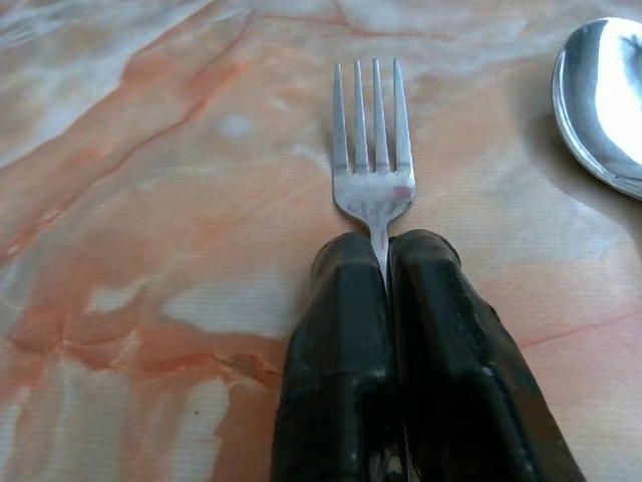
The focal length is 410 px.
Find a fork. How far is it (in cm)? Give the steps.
Location: (375, 195)
Endpoints: (332, 172), (412, 172)
Apparent size = 412 - 332 = 80 px
Physical size ≈ 2.3 cm
Depth = focal length · physical size / apparent size = 410 · 2.3 / 80 = 11.8 cm
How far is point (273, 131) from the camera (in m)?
0.136
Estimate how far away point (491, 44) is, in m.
0.149
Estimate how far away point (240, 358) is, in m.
0.096
